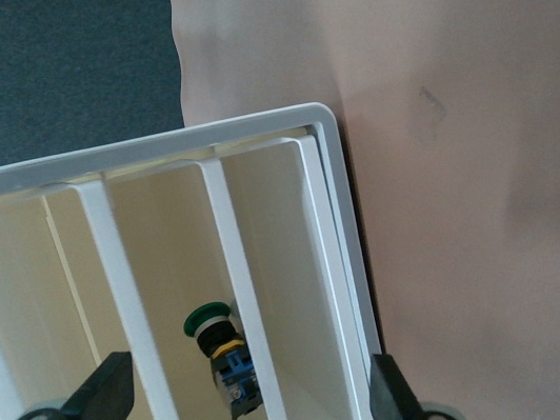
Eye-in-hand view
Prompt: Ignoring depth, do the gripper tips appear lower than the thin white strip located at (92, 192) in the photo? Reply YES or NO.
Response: YES

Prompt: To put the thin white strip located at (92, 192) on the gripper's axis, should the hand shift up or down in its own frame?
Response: up

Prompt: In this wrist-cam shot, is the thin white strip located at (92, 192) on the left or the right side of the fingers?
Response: left

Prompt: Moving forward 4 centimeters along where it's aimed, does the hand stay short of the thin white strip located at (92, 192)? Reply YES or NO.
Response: YES

